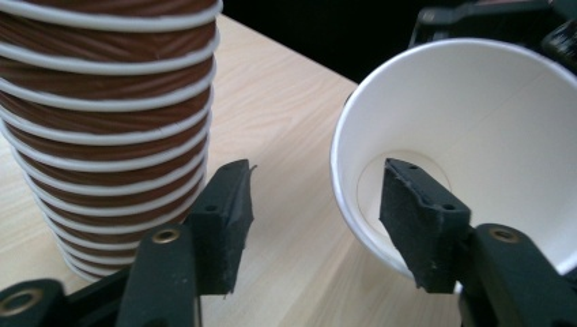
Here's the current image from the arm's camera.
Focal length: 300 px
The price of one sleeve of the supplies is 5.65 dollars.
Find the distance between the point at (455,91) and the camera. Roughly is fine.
Relative to the camera, the point at (455,91) sits at a depth of 148 mm.

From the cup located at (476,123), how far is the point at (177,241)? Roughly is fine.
Measured in 3D, the distance from the cup located at (476,123) to the point at (177,241) is 157 mm.

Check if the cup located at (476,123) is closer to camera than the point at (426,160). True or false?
true

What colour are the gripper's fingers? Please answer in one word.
Black

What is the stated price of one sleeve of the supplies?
The stated price of one sleeve is 5.65 dollars.

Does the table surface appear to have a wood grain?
Yes, the table surface appears to have a wood grain.

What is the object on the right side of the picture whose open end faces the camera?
It is an empty cup with a white interior.

